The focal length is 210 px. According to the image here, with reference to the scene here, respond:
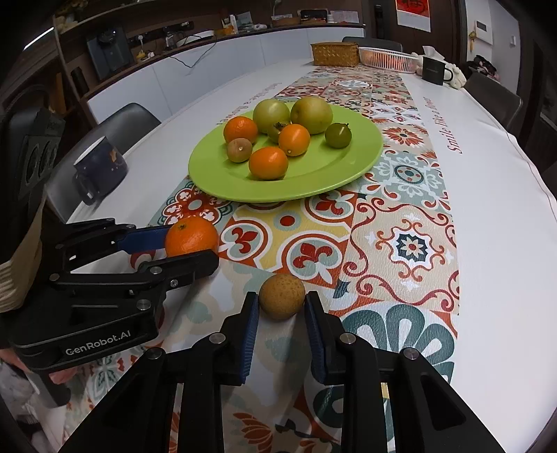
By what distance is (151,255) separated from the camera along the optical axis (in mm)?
171

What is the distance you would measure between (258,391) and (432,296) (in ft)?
0.404

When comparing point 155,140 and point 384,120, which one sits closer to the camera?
point 384,120

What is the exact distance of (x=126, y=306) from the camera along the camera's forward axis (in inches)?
2.69

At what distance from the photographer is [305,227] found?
0.161 meters

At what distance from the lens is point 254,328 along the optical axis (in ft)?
0.325

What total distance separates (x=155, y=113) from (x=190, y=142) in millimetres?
846

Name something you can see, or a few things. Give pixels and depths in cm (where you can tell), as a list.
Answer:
- dark blue mug (99, 167)
- runner (411, 244): 13.7 cm
- small brown fruit (282, 296): 10.7 cm
- plate (348, 167): 16.9 cm
- orange (191, 237): 13.3 cm

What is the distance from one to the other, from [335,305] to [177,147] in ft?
1.090

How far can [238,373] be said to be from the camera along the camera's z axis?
0.201 feet

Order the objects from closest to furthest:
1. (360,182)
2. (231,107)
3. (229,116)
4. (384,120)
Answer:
(360,182), (384,120), (229,116), (231,107)

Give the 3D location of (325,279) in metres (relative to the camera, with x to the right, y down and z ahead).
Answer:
(0.028, 0.026, 0.134)

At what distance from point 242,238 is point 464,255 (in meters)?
0.178

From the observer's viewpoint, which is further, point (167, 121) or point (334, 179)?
point (167, 121)

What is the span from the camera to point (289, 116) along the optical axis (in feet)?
0.760

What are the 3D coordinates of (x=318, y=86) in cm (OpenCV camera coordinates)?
(8.2, -34.4, 38.9)

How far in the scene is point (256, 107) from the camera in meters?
0.230

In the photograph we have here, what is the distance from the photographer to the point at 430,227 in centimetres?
14.3
